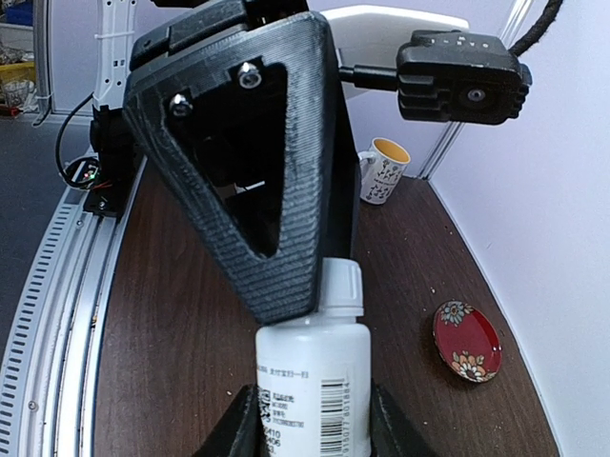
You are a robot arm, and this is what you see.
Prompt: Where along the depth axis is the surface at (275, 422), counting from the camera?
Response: 7.1 centimeters

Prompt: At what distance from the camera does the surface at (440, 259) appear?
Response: 63.4 centimeters

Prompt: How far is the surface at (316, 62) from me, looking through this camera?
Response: 7.3 centimeters

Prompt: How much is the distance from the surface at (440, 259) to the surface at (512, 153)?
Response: 30.2 centimeters

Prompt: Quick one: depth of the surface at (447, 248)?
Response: 66.7 centimeters

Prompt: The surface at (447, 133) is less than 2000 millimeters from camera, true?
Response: yes

